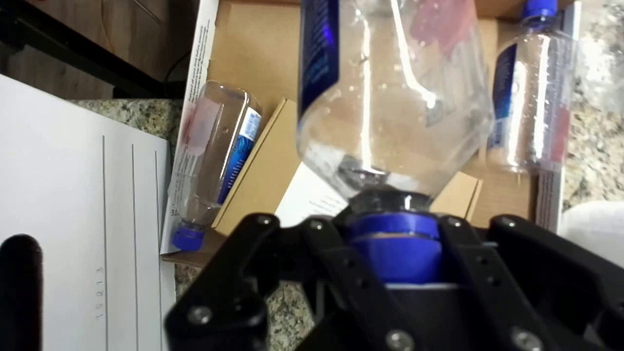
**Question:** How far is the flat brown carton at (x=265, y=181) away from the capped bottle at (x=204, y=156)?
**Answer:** 7.1 centimetres

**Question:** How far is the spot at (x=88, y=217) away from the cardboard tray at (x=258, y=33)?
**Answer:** 27.6 centimetres

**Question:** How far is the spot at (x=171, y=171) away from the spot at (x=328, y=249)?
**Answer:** 37.4 centimetres

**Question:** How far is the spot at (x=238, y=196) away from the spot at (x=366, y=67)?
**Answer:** 26.1 centimetres

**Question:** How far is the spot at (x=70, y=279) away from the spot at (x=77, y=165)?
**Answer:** 8.9 centimetres

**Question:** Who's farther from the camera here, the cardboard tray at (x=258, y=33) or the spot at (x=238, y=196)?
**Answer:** the cardboard tray at (x=258, y=33)

